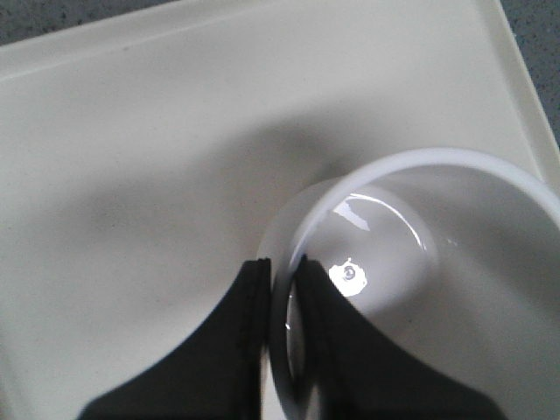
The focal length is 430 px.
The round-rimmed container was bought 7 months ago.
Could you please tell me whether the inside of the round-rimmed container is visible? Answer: Yes, the inside of the container is visible.
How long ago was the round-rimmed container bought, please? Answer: 7 months ago
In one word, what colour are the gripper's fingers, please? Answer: Black
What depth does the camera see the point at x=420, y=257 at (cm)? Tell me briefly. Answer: About 19.0 cm from the camera.
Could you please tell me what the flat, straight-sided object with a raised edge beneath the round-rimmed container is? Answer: A tray
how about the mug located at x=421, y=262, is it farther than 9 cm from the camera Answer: Yep.
